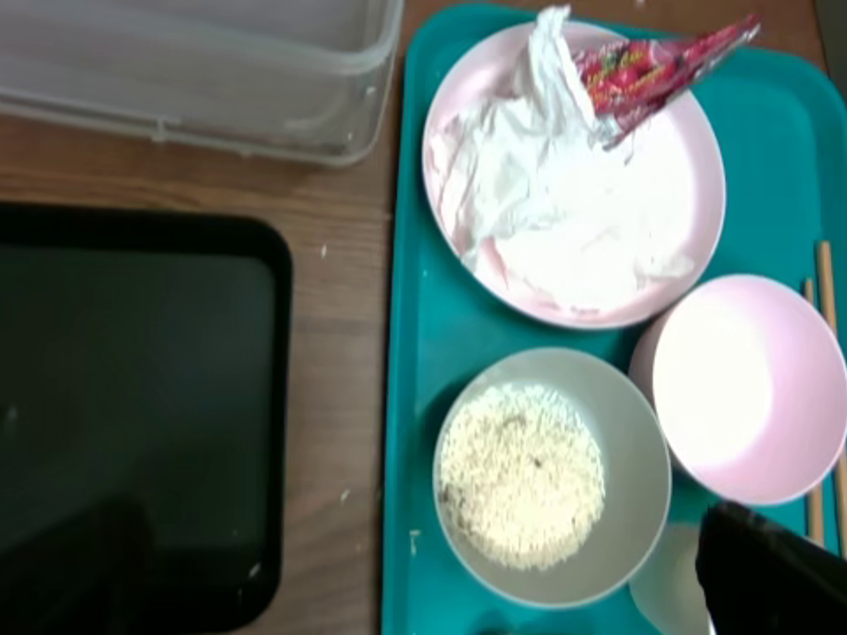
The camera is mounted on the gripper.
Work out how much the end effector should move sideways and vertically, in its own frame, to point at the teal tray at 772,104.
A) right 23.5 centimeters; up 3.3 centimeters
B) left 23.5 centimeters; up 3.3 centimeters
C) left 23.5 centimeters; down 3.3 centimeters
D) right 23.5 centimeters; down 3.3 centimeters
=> A
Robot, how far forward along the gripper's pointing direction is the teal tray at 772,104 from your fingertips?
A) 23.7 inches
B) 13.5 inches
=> B
